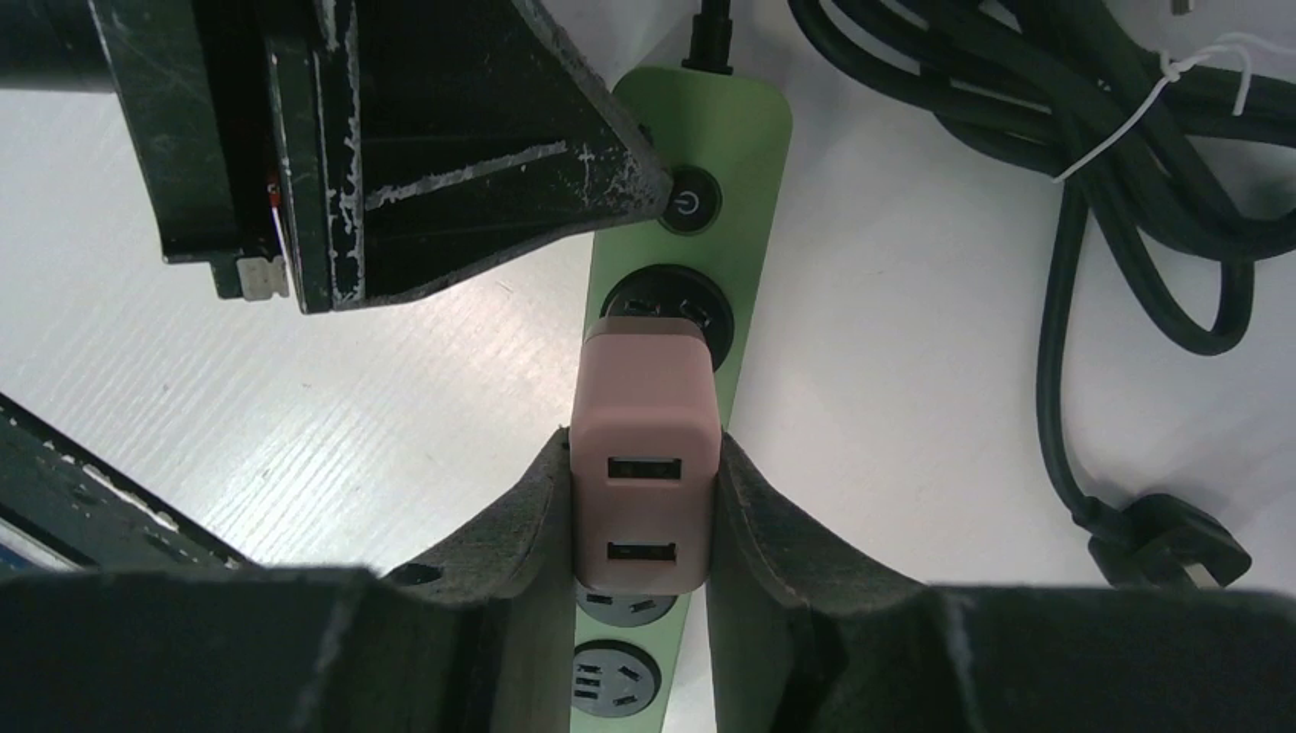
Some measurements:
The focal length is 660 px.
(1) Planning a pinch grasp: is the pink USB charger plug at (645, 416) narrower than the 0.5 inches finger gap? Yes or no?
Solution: no
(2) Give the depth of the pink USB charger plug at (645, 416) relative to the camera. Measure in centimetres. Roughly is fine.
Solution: ~11 centimetres
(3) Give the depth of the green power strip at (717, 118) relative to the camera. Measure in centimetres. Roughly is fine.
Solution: ~16 centimetres
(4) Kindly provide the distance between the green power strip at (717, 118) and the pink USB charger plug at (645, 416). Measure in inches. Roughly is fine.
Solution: ~3 inches
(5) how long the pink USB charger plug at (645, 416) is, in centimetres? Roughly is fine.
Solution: ~6 centimetres
